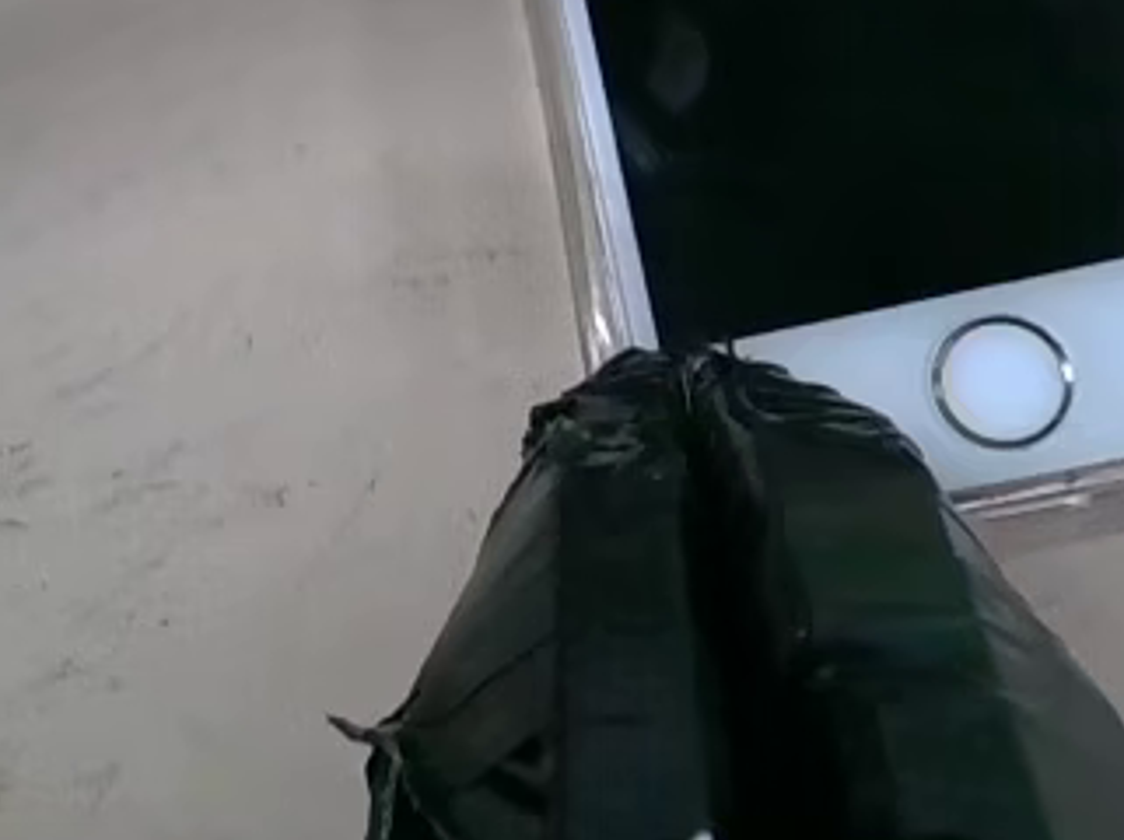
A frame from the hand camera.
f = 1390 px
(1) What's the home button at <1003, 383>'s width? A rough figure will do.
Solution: The estimated width of the home button at <1003, 383> is 1 cm.
